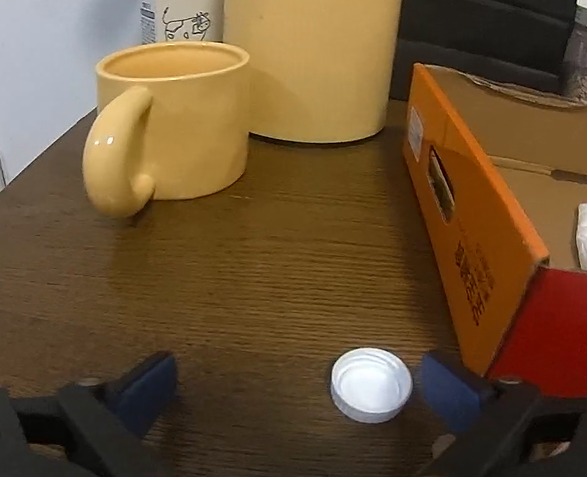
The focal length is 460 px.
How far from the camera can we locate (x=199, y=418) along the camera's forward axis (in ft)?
0.51

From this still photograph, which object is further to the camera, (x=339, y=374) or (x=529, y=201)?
(x=529, y=201)

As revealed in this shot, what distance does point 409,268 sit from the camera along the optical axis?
9.14 inches

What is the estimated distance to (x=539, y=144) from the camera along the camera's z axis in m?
0.33

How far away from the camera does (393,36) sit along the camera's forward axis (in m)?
0.33

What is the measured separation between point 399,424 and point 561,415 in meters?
0.08

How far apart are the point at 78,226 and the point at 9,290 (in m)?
0.06

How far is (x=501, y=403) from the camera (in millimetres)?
86

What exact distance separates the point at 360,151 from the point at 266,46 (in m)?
0.11

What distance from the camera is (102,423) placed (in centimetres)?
7.7

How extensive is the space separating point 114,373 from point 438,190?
0.18 metres

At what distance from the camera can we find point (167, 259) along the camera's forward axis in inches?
8.90

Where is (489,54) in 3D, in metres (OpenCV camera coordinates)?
(0.206, -0.196, 0.424)

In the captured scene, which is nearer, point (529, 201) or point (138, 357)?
point (138, 357)

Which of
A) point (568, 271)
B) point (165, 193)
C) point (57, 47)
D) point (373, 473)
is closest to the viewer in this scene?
point (568, 271)

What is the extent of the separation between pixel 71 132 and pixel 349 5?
24.6cm

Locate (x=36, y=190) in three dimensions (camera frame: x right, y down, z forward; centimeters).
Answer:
(-17.4, -3.3, 27.3)

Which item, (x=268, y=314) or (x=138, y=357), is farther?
(x=268, y=314)

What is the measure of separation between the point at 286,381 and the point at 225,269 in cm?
7.2

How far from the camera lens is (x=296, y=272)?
0.737 feet

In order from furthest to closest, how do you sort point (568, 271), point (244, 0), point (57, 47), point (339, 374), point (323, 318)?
1. point (57, 47)
2. point (244, 0)
3. point (323, 318)
4. point (339, 374)
5. point (568, 271)

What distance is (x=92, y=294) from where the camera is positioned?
202 millimetres

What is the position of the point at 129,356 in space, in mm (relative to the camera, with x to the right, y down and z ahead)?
(-68, 48, 175)
